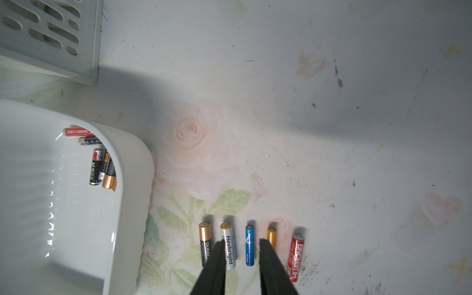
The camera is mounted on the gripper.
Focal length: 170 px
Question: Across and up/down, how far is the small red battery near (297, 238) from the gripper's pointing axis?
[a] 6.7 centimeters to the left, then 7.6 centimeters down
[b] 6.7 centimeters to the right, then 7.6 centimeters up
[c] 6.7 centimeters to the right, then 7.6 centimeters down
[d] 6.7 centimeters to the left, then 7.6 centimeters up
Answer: [c]

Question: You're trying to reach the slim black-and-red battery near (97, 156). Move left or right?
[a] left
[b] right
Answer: [a]

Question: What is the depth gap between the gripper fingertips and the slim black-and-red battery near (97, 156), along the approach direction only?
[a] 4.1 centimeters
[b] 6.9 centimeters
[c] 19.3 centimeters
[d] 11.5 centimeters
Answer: [d]

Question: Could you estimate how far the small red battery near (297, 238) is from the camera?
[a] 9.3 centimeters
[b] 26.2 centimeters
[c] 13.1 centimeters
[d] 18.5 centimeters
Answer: [d]

